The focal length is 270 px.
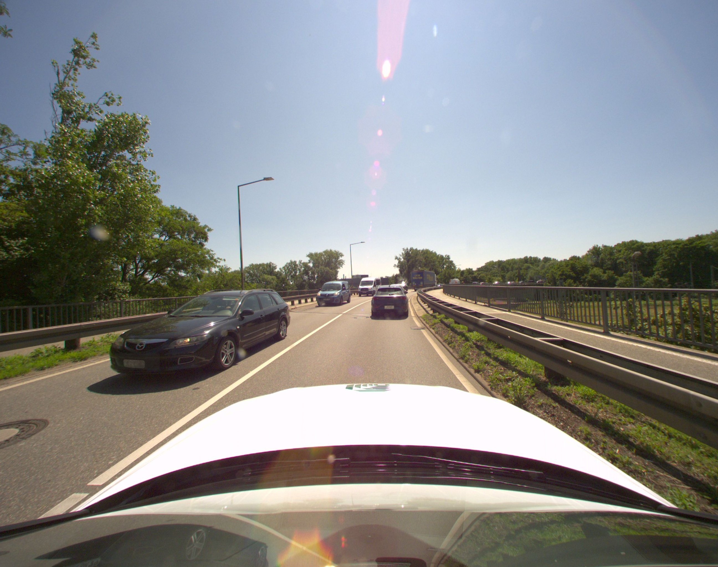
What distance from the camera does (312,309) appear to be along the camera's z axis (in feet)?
55.1

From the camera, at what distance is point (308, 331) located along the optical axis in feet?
29.0

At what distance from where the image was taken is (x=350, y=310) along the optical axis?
1560cm

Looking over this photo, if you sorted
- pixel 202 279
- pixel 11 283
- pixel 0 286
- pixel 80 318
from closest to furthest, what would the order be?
pixel 80 318 → pixel 0 286 → pixel 11 283 → pixel 202 279

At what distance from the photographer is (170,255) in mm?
15333

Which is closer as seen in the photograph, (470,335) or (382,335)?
(470,335)

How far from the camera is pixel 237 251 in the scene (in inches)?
712

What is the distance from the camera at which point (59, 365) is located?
516 centimetres

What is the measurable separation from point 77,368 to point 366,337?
6113mm

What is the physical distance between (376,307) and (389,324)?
71.2 inches

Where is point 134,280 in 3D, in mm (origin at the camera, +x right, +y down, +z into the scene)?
(-12454, -81, 14594)

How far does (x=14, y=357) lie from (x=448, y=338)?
8.95 metres

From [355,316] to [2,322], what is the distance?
11.2 metres

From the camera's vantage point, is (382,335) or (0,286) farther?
(0,286)

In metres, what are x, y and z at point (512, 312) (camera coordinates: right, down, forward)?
(5.65, 1.14, 10.26)

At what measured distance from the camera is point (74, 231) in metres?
8.58

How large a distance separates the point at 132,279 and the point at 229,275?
4.91 metres

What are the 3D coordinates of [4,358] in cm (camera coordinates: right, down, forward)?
(-683, 143, 510)

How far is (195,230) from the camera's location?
1801 centimetres

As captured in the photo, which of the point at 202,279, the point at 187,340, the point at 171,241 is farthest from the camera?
the point at 202,279

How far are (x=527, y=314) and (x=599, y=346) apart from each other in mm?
4612

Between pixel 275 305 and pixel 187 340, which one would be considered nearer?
pixel 187 340

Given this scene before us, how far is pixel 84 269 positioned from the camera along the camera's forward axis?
904 centimetres
